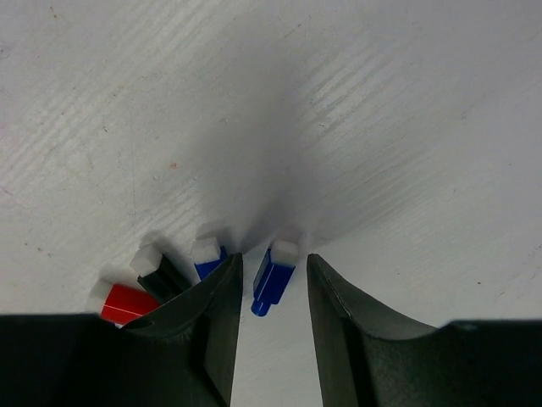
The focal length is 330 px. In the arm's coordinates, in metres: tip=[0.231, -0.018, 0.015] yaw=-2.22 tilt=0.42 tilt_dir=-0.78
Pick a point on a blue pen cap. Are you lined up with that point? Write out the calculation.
Blue pen cap: at (273, 275)
Spot straight below the gripper: (274, 248)
Offset right in the image ≈ -0.001 m
Offset up in the image ≈ -0.011 m
Image right, in the arm's axes = (cos(yaw), sin(yaw)) = (cos(-2.22), sin(-2.22)) = (-0.605, -0.797)
Image up, in the arm's axes = (-sin(yaw), cos(yaw)) = (0.797, -0.605)
Move = offset right × image right + offset up × image up = -0.001 × (-0.605, -0.797) + (-0.011) × (0.797, -0.605) = (-0.008, 0.007) m
New position = tip + move = (0.231, -0.018) + (-0.008, 0.007) = (0.223, -0.011) m
Length of the move = √((-0.008)² + 0.007²) = 0.011 m
Lined up (within 0.02 m)? 0.011 < 0.02, so yes
